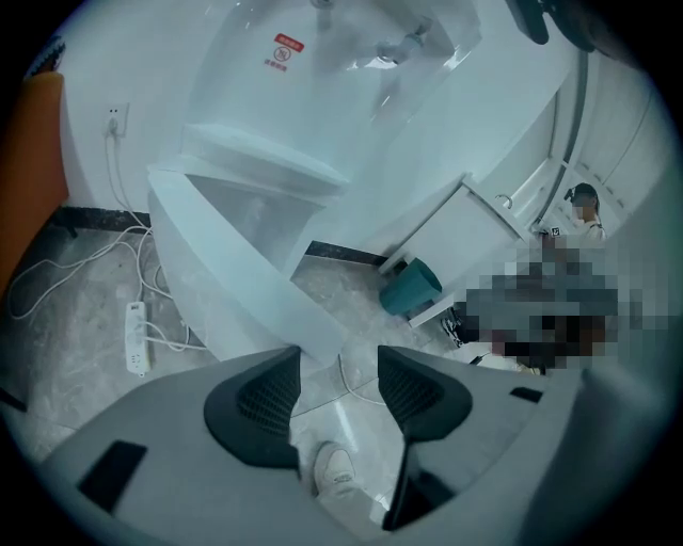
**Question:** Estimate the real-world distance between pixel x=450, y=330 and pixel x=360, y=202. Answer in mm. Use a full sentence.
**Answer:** The distance from pixel x=450, y=330 to pixel x=360, y=202 is 1220 mm.

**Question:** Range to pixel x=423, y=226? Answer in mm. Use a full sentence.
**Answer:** In this image, the depth of pixel x=423, y=226 is roughly 897 mm.

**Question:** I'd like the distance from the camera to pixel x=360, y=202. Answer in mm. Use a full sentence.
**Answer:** In camera coordinates, pixel x=360, y=202 has a depth of 642 mm.

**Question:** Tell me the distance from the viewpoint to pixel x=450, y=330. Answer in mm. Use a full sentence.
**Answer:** From the lens, pixel x=450, y=330 is about 1112 mm away.

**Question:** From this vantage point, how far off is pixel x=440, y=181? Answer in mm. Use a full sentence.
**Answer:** Measured from the camera, pixel x=440, y=181 is 679 mm away.

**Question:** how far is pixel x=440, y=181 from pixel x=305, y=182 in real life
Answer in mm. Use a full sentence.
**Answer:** Between pixel x=305, y=182 and pixel x=440, y=181, the distance is 807 mm.

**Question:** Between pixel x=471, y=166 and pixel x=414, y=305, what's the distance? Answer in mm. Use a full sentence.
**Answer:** A string stretched from pixel x=471, y=166 to pixel x=414, y=305 would measure 827 mm.

